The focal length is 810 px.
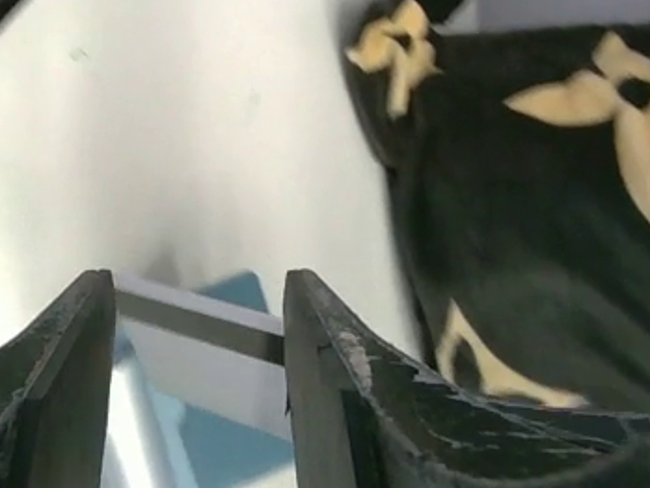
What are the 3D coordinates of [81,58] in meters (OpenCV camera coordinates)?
(-0.113, -0.086, 0.355)

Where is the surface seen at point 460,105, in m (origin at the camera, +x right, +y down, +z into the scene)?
(0.097, -0.103, 0.606)

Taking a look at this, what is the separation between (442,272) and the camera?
60.3 cm

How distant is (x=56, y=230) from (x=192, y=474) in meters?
0.139

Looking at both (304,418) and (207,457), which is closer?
(304,418)

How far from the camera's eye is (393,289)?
62.2 centimetres

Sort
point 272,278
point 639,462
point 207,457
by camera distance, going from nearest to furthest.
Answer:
1. point 639,462
2. point 207,457
3. point 272,278

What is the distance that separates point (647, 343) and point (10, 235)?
42.3 centimetres

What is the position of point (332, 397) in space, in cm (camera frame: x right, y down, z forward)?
(0.0, 1.7, 9.0)

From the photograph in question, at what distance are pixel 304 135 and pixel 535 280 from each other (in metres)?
0.190

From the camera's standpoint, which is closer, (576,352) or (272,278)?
(272,278)

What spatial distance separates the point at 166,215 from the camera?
1.327 feet

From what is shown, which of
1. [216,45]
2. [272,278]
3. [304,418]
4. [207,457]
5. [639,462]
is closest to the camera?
[639,462]

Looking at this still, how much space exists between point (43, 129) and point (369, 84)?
296 mm

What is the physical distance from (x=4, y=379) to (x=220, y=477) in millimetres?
326

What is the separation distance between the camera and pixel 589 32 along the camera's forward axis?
64.7 centimetres

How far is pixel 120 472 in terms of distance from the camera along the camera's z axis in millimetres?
346

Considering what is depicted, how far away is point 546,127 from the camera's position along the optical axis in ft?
1.902

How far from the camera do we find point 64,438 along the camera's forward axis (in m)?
0.091

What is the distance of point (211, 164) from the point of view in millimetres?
438

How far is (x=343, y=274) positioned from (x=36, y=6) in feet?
0.947

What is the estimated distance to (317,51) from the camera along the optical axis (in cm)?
53.5
